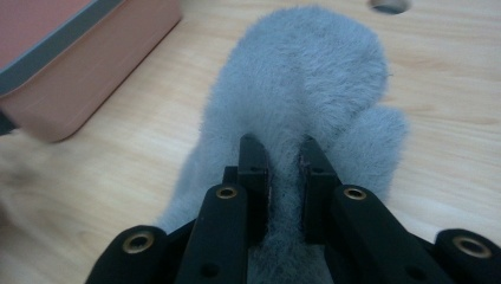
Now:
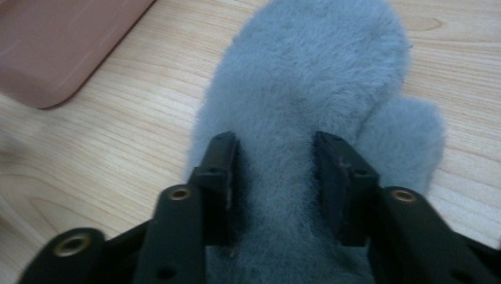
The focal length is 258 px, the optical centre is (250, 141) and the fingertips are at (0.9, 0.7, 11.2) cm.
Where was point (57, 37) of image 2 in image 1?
[69, 92]
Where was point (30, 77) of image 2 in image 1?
[46, 121]
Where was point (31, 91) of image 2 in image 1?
[45, 130]
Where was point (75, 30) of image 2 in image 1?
[82, 86]
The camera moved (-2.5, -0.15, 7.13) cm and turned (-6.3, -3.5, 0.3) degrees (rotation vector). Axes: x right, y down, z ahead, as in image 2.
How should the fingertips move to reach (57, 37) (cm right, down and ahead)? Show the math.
Same point in image 1: (69, 92)
Lens distortion: small
Corrected for the turn = (69, 92) rotated by (6.3, 3.5, -0.3) degrees = (87, 65)
Shift in x = 87 - 57 = 30 px
Pixels from centre = 87 - 250 = -163 px
Depth = (focal length · move right - pixels from centre · move ahead) / shift = (258 · (-2.5) - (-163) · 7.13) / 30 = (-645 - (-1162.19)) / 30 = 517.19 / 30 = 17.2 cm
Right of the camera = (x - centre x) · depth / focal length = (57 - 250) · 17.2 / 258 = -12.9 cm
Down from the camera = (y - centre y) · depth / focal length = (37 - 141) · 17.2 / 258 = -6.9 cm
Offset = (right, down, depth) - fingertips = (-12.9, -6.9, 17.2) - (0.9, 0.7, 11.2) = (-13.8, -7.6, 6.0) cm
If I closed now, would that point be between the fingertips? no
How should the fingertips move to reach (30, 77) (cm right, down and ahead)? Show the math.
Same point in image 1: (46, 121)
Lens distortion: small
Corrected for the turn = (46, 121) rotated by (6.3, 3.5, -0.3) degrees = (68, 95)
Shift in x = 68 - 30 = 38 px
Pixels from centre = 68 - 250 = -182 px
Depth = (focal length · move right - pixels from centre · move ahead) / shift = (258 · (-2.5) - (-182) · 7.13) / 38 = (-645 - (-1297.66)) / 38 = 652.66 / 38 = 17.2 cm
Right of the camera = (x - centre x) · depth / focal length = (30 - 250) · 17.2 / 258 = -14.7 cm
Down from the camera = (y - centre y) · depth / focal length = (77 - 141) · 17.2 / 258 = -4.3 cm
Offset = (right, down, depth) - fingertips = (-14.7, -4.3, 17.2) - (0.9, 0.7, 11.2) = (-15.6, -5.0, 6.0) cm
If I closed now, would that point be between the fingertips? no
